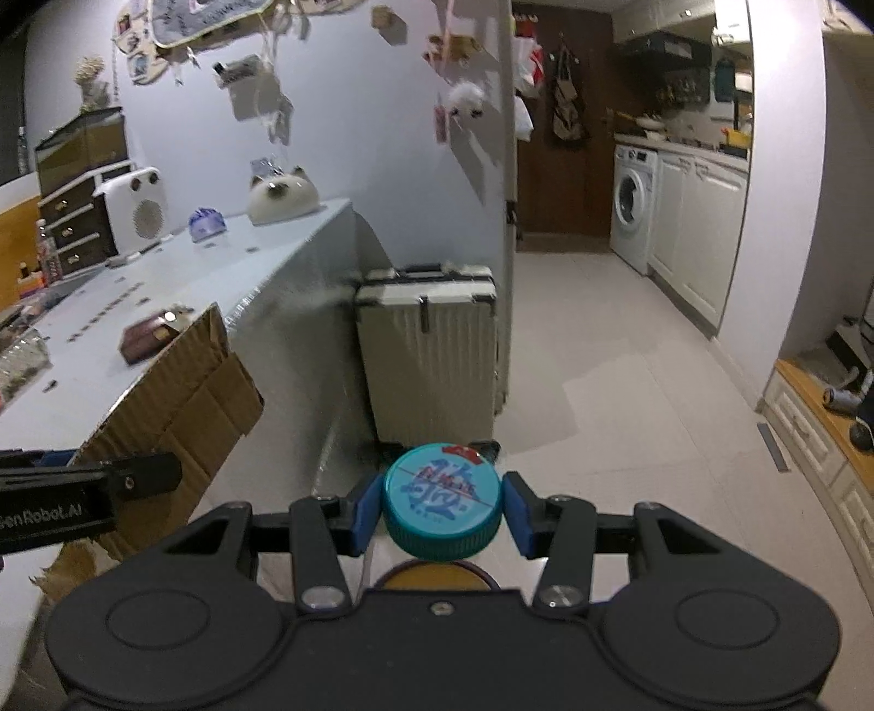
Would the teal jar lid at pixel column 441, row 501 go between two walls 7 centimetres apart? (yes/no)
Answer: yes
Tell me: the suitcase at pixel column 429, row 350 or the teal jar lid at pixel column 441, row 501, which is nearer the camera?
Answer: teal jar lid
